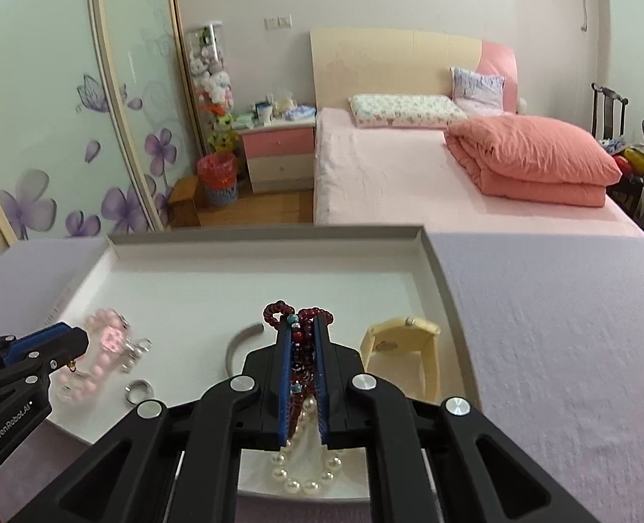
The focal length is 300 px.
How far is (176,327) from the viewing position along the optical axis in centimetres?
21.3

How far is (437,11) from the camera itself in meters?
1.340

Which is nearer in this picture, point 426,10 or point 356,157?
point 356,157

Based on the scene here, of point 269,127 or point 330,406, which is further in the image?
point 269,127

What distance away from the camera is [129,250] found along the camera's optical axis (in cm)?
27.0

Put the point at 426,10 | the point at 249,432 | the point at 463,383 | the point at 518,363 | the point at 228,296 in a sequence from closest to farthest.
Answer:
1. the point at 249,432
2. the point at 463,383
3. the point at 518,363
4. the point at 228,296
5. the point at 426,10

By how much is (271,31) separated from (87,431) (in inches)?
81.18

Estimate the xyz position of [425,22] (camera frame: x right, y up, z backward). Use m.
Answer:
(0.697, 1.514, -1.405)

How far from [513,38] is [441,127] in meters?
1.121

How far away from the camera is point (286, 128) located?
5.252 ft

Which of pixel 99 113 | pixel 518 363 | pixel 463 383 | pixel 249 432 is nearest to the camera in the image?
pixel 249 432

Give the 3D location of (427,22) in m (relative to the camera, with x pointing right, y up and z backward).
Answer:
(0.714, 1.514, -1.405)

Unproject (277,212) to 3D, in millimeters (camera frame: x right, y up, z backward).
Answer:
(-249, 277, -1686)

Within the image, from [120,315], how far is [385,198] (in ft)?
2.803

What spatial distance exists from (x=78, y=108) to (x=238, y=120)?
1.035 m

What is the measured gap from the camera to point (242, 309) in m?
0.226

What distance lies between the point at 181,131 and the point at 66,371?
6.211ft

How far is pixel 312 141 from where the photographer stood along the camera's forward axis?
165.2cm

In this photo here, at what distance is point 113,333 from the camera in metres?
0.187

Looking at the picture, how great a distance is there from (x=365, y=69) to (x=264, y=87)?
0.664 meters

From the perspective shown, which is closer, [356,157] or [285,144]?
[356,157]

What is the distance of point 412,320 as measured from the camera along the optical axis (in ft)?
0.530

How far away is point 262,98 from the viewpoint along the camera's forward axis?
175.9cm
